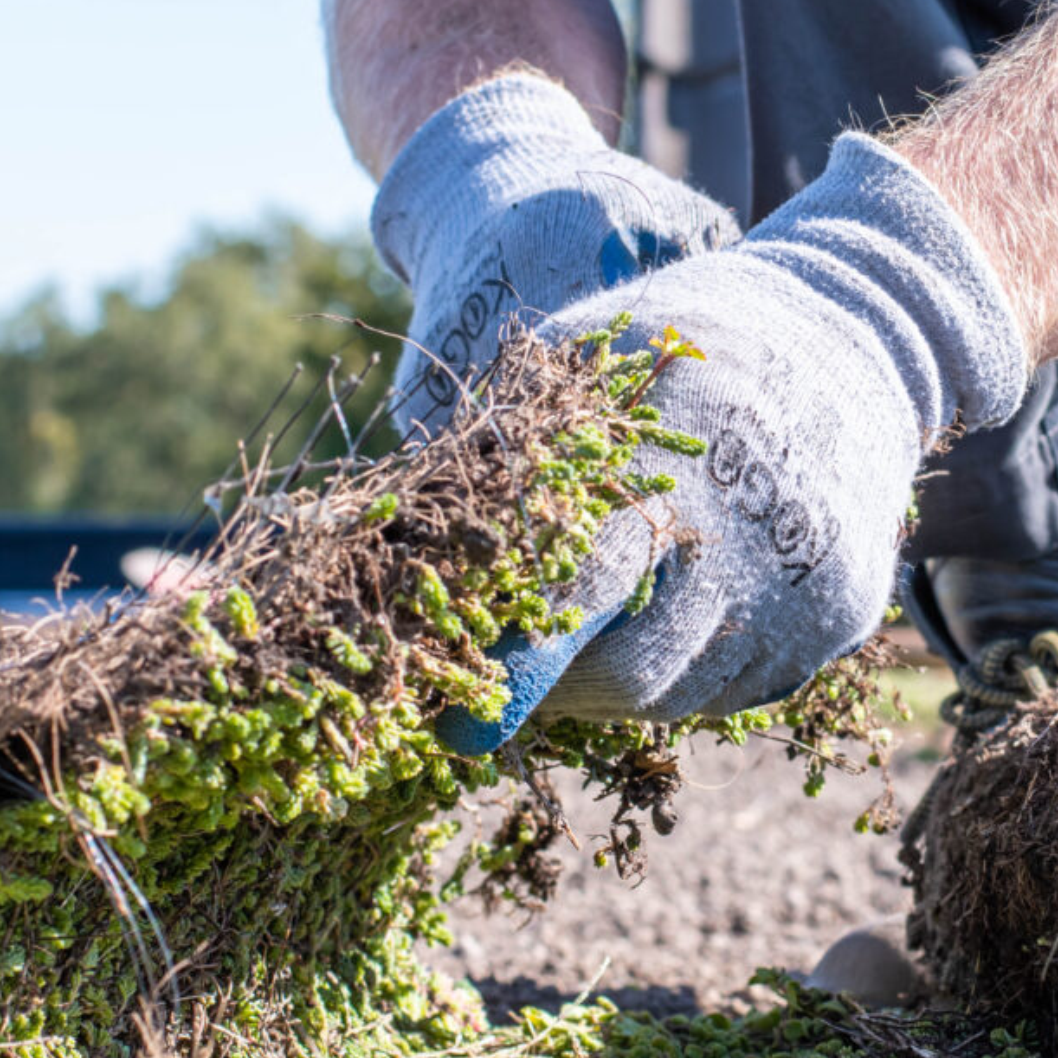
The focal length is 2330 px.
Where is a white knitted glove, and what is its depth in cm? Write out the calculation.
Pixel: (776, 449)
Endpoints: (489, 747), (937, 193)
Size in the image = sqrt((937 - 489)**2 + (747 - 193)**2) = 712 px
Real size ~ 18.0 cm
Distance = focal length * real size / size in the image = 2330 * 18.0 / 712 = 58.9 cm
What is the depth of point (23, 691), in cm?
52.6
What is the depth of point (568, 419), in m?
0.557
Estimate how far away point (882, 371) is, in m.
0.592
